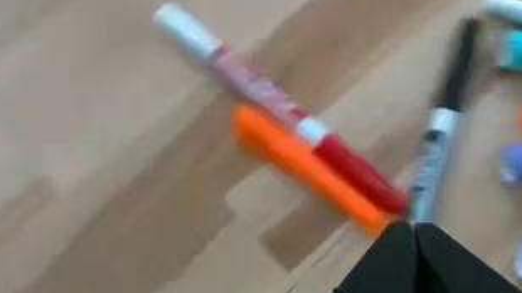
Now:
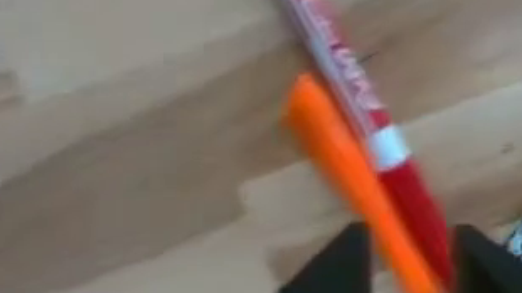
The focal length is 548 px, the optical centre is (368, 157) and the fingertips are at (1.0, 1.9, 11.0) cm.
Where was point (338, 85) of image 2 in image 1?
[264, 103]
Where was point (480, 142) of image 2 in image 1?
[372, 109]
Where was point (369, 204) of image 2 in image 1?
[317, 176]
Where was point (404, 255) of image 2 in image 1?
[354, 201]
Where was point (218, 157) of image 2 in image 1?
[202, 183]
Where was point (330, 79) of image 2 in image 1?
[258, 101]
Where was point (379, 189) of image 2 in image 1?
[317, 161]
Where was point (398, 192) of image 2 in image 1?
[331, 159]
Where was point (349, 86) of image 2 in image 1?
[271, 99]
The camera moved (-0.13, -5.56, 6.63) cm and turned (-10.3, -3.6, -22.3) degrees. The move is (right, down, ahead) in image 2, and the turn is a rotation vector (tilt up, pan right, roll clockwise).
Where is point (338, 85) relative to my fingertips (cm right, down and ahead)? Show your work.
In image 1: (264, 103)
Lens distortion: small
With the camera's turn undone = (264, 103) rotated by (10.3, 3.6, 22.3) degrees = (343, -27)
Parallax in y = -27 - 85 = -112 px
Pixels from centre = -27 - 157 = -184 px
Depth = (focal length * move down - pixels from centre * move ahead) / parallax = (548 * (-5.56) - (-184) * 6.63) / (-112) = (-3046.88 - (-1219.92)) / (-112) = -1826.96 / (-112) = 16.3 cm
Right of the camera = (x - centre x) * depth / focal length = (338 - 368) * 16.3 / 548 = -0.9 cm
Down from the camera = (y - centre y) * depth / focal length = (85 - 157) * 16.3 / 548 = -2.1 cm
Offset = (right, down, depth) - fingertips = (-0.9, -2.1, 16.3) - (1.0, 1.9, 11.0) = (-1.9, -4.0, 5.3) cm
Between the fingers? no
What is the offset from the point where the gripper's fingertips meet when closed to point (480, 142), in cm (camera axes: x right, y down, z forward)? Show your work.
In image 1: (372, 109)
Lens distortion: small
With the camera's turn undone = (372, 109) rotated by (10.3, 3.6, 22.3) degrees = (444, 21)
Parallax in y = 21 - 142 = -121 px
Pixels from centre = 21 - 157 = -136 px
Depth = (focal length * move down - pixels from centre * move ahead) / parallax = (548 * (-5.56) - (-136) * 6.63) / (-121) = (-3046.88 - (-901.68)) / (-121) = -2145.2 / (-121) = 17.7 cm
Right of the camera = (x - centre x) * depth / focal length = (480 - 368) * 17.7 / 548 = 3.6 cm
Down from the camera = (y - centre y) * depth / focal length = (142 - 157) * 17.7 / 548 = -0.5 cm
Offset = (right, down, depth) - fingertips = (3.6, -0.5, 17.7) - (1.0, 1.9, 11.0) = (2.6, -2.4, 6.7) cm
Between the fingers? no
